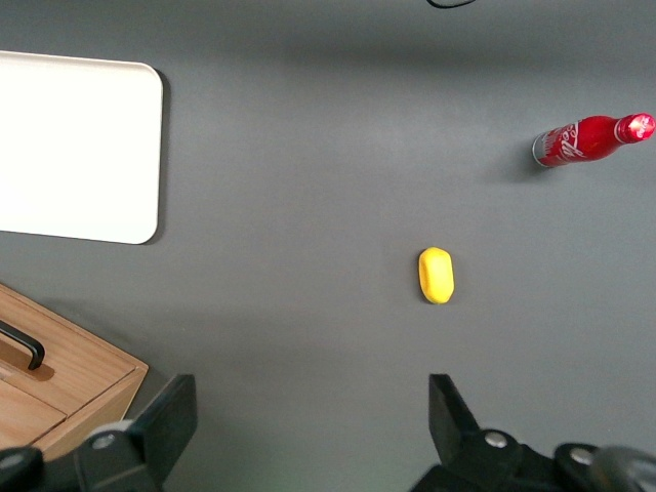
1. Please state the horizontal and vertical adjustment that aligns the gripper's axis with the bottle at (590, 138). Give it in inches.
Go 11.8 inches right and 5.4 inches up.
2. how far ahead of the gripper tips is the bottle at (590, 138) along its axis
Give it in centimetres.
The bottle at (590, 138) is 30.7 centimetres ahead.
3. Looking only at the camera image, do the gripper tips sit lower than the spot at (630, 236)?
Yes.
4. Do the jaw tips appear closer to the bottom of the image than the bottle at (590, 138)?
Yes.
